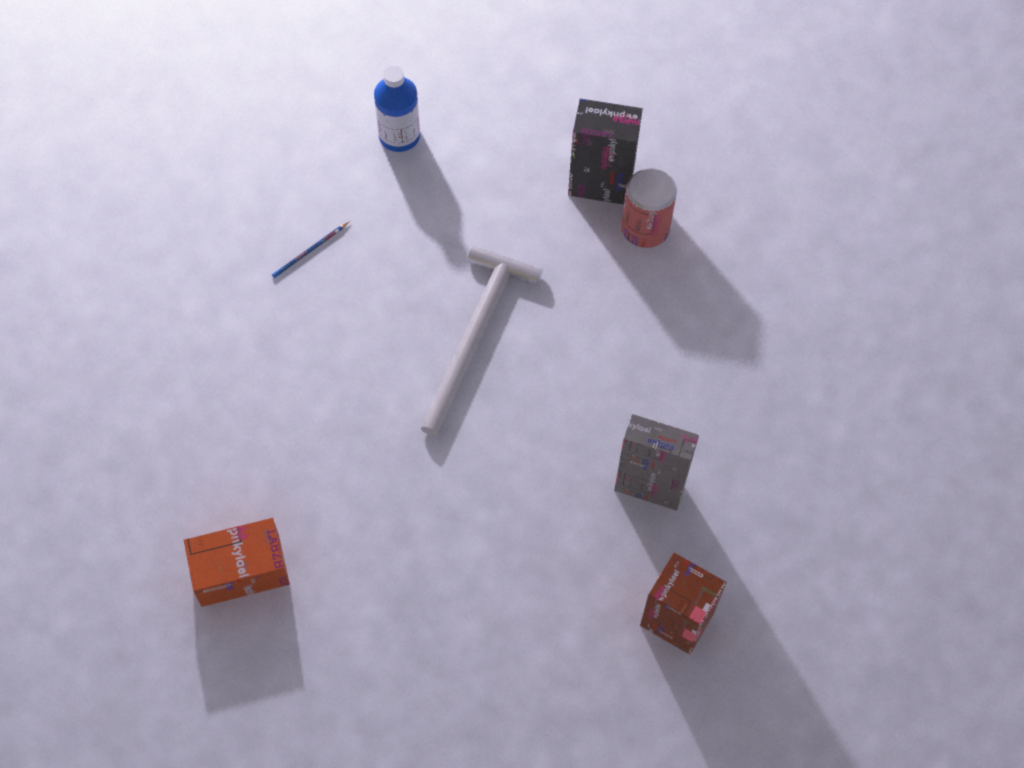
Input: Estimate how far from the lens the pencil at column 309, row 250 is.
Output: The image puts the pencil at column 309, row 250 at a depth of 228cm.
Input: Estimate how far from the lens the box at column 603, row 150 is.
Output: The image puts the box at column 603, row 150 at a depth of 222cm.
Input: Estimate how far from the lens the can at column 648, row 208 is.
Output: The image puts the can at column 648, row 208 at a depth of 220cm.
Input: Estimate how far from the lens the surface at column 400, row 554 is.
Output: The image puts the surface at column 400, row 554 at a depth of 207cm.
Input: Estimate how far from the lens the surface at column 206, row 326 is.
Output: The image puts the surface at column 206, row 326 at a depth of 223cm.
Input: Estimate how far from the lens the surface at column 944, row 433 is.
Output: The image puts the surface at column 944, row 433 at a depth of 216cm.
